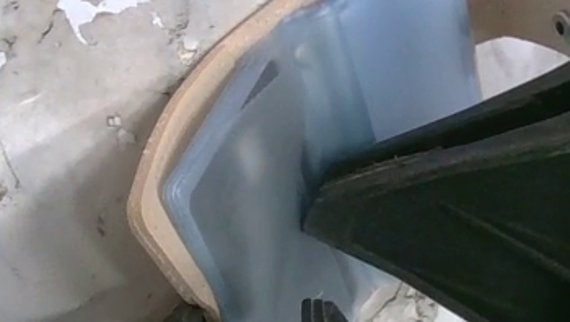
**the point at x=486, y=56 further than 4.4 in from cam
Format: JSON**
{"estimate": true}

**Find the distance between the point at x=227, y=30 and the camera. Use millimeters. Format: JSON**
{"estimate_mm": 169}

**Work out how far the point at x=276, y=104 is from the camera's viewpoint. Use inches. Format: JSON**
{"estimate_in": 6.9}

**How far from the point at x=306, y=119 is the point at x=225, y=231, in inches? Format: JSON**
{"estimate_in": 1.5}

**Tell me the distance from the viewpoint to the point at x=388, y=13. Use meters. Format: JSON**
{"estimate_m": 0.204}

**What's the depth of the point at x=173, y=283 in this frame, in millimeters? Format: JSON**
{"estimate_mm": 158}

